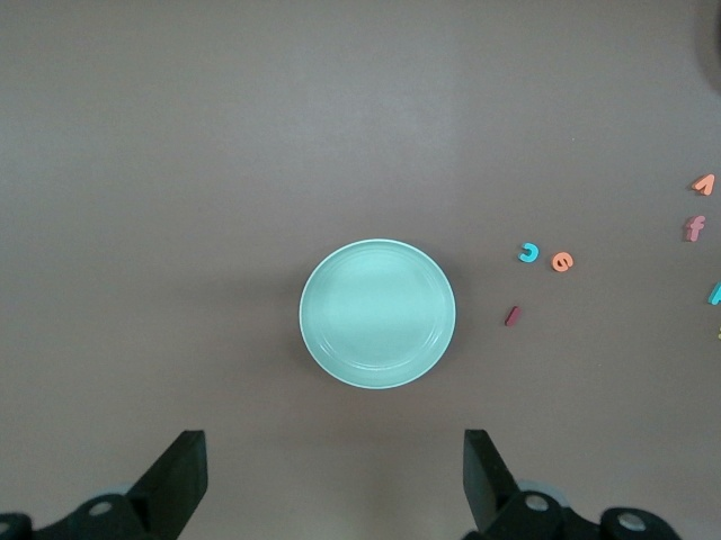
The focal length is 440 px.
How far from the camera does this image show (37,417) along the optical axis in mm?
597

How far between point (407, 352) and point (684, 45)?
0.502 meters

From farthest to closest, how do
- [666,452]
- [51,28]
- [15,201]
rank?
1. [666,452]
2. [15,201]
3. [51,28]

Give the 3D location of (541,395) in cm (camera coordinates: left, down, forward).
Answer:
(-24.6, 16.8, 60.4)

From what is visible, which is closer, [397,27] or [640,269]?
[397,27]

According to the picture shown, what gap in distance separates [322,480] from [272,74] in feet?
1.796

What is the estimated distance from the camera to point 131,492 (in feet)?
0.379

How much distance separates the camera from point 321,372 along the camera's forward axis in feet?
1.939

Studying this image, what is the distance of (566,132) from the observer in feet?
1.757

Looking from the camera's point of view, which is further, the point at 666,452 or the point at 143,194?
the point at 666,452

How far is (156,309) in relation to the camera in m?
0.570

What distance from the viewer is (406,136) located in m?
0.533

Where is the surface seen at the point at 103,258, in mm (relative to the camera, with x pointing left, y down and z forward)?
(335, -22, 556)

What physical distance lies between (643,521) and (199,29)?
0.590 metres

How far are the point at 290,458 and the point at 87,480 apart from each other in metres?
0.293

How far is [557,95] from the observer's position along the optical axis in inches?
20.73

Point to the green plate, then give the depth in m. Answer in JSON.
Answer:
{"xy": [377, 314], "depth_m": 0.573}

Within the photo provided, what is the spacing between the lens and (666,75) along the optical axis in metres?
0.524
